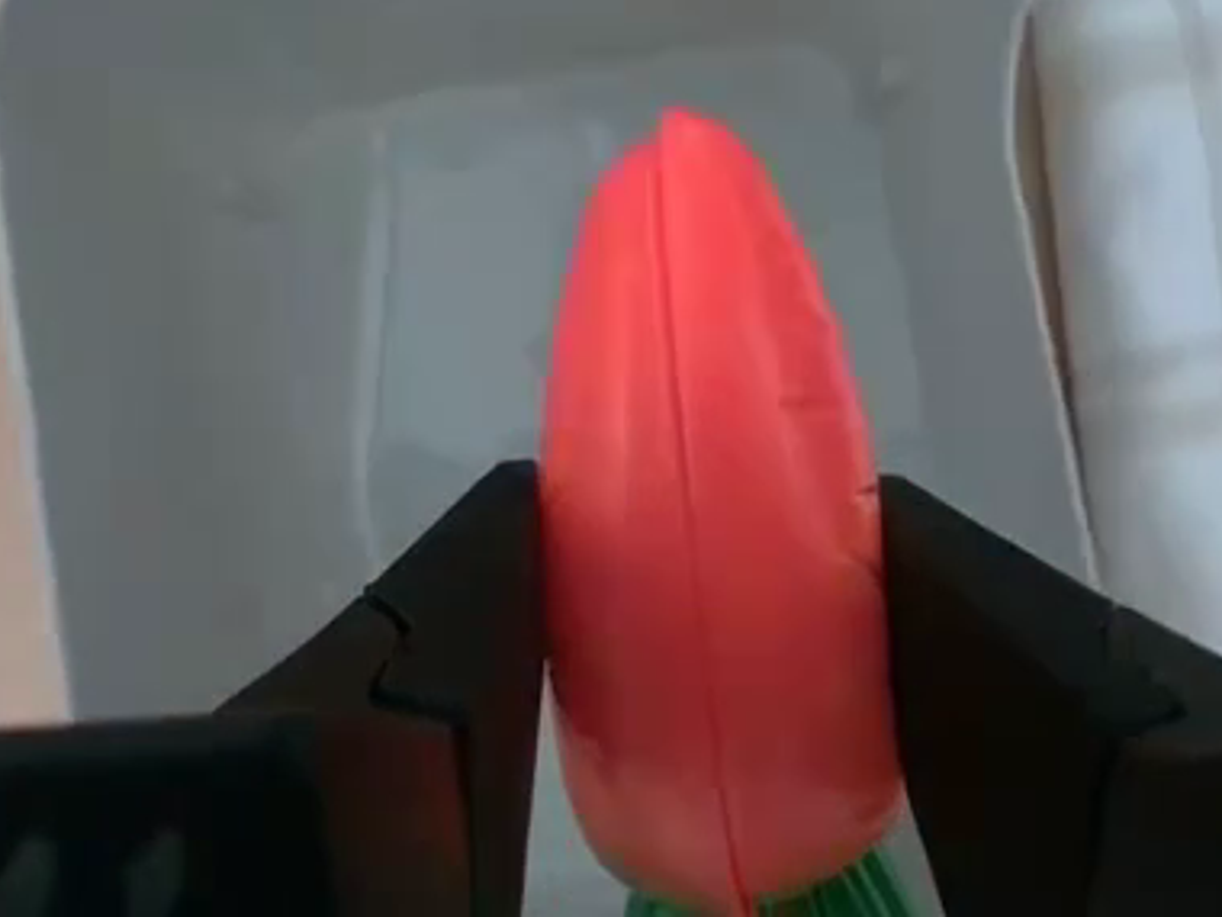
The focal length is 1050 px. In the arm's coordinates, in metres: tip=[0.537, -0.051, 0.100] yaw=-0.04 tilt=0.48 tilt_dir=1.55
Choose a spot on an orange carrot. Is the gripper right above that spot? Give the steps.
Orange carrot: pixel (702, 455)
Spot straight below the gripper: (728, 530)
Offset right in the image: about -0.004 m
Offset up in the image: about 0.008 m
Image right, in the arm's axes = (cos(yaw), sin(yaw)) = (cos(-0.04), sin(-0.04)) = (0.999, -0.040)
Image up, in the arm's axes = (-sin(yaw), cos(yaw)) = (0.040, 0.999)
Move = offset right * image right + offset up * image up = -0.004 * (0.999, -0.040) + 0.008 * (0.040, 0.999) = (-0.004, 0.008) m
Target = tip + move = (0.537, -0.051) + (-0.004, 0.008) = (0.533, -0.043) m
Length of the move = sqrt((-0.004)^2 + 0.008^2) = 0.009 m
Lined up (within 0.02 m)? 0.009 < 0.02, so yes
